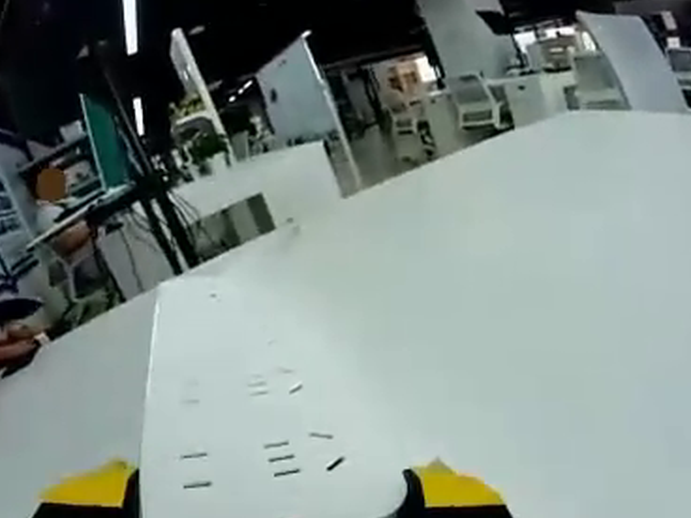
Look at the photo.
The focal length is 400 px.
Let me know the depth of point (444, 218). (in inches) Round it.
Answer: About 14 inches.
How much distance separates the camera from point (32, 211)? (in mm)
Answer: About 3597 millimeters.
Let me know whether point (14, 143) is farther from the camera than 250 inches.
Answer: No.
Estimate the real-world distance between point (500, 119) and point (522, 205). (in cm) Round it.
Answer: About 337 centimeters.
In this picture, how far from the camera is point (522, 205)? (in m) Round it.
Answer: About 0.34 meters.
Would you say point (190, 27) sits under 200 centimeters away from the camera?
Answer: No.
